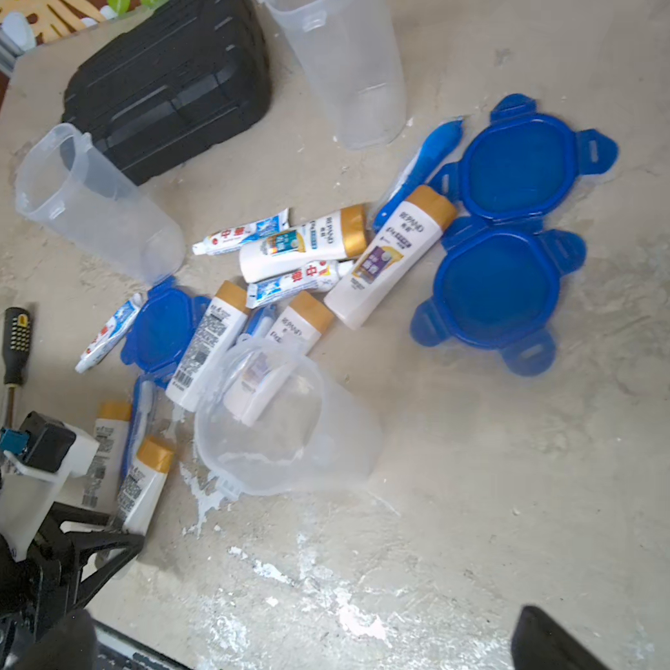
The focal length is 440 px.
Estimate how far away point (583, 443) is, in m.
0.29
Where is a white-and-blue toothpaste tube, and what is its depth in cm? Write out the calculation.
Position in the image: (219, 243)
Endpoints: (194, 252), (288, 220)
Size in the image = √((288 - 194)² + (252 - 220)²) = 99 px
Actual size ≈ 10.4 cm
Depth = focal length · actual size / size in the image = 440 · 10.4 / 99 = 46.2 cm
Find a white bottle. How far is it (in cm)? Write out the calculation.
Position in the image: (223, 318)
Endpoints: (179, 405), (241, 287)
Size in the image = √((241 - 179)² + (405 - 287)²) = 133 px
Actual size ≈ 11.7 cm
Depth = focal length · actual size / size in the image = 440 · 11.7 / 133 = 38.7 cm
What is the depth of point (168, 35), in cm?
45.6
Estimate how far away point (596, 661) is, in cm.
7.6
